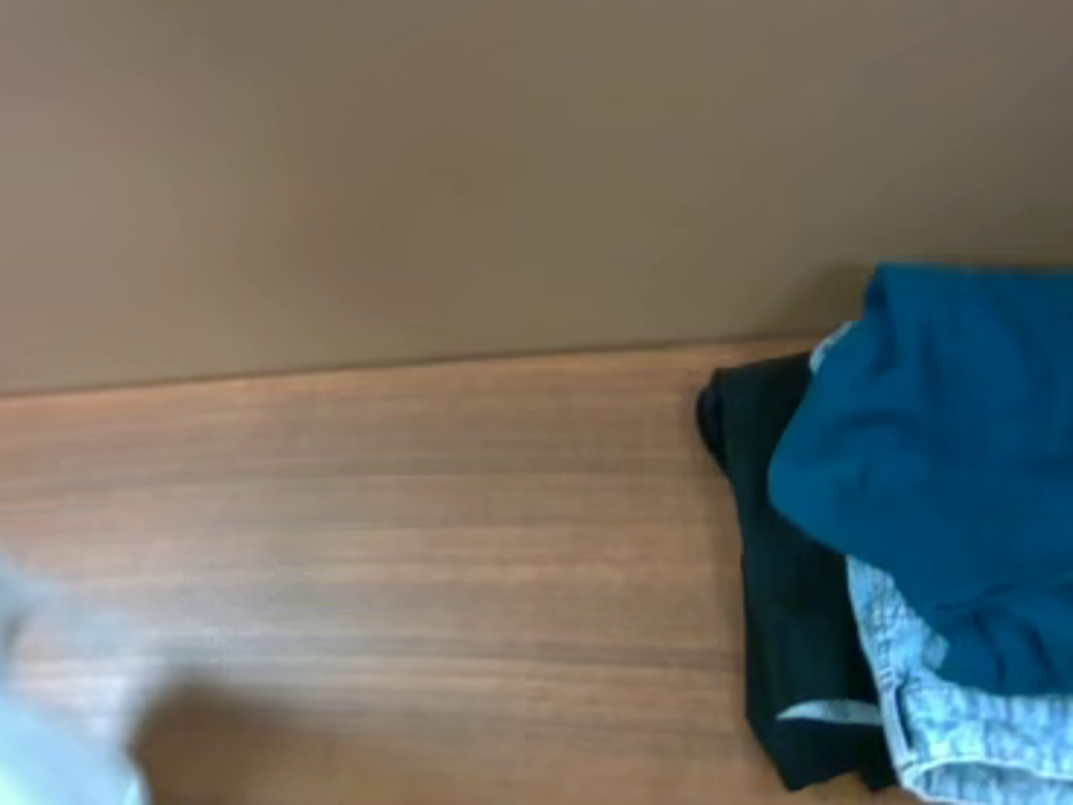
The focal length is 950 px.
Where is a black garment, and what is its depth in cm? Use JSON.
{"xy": [806, 666], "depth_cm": 50.1}
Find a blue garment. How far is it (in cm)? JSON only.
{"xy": [1045, 450], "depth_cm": 44.6}
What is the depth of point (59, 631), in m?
0.68
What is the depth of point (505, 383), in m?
0.69
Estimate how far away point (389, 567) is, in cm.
64.0
